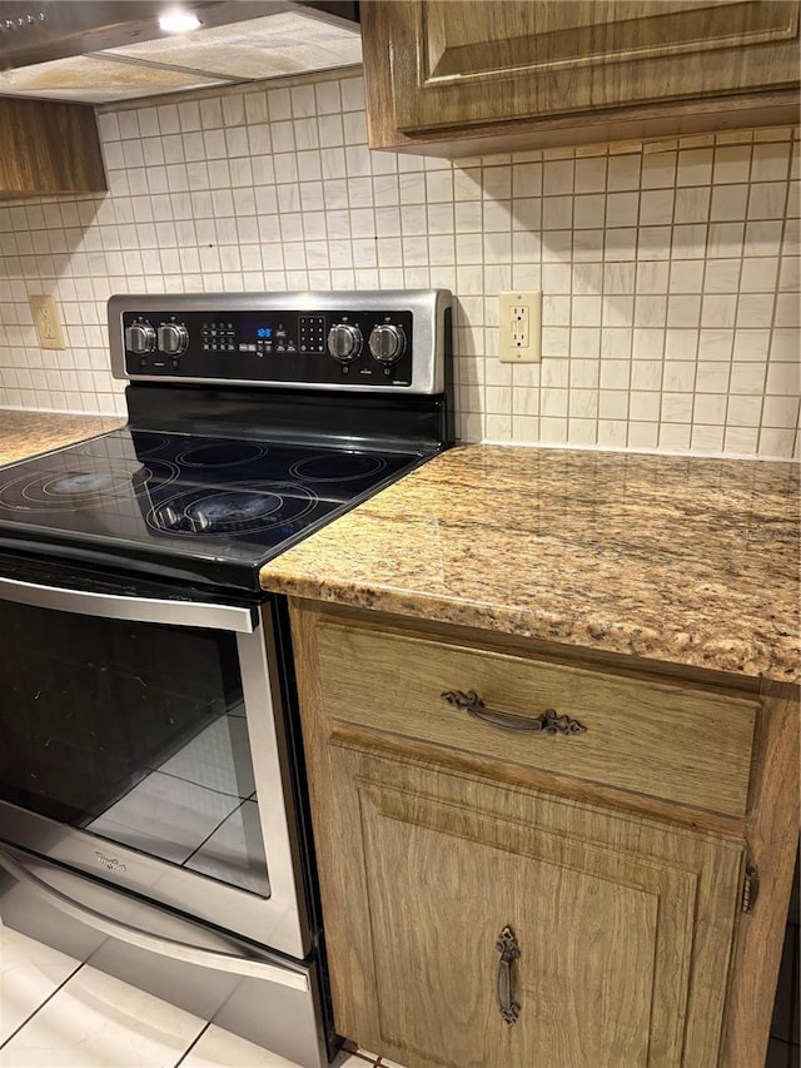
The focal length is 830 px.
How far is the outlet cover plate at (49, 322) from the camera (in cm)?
189.6
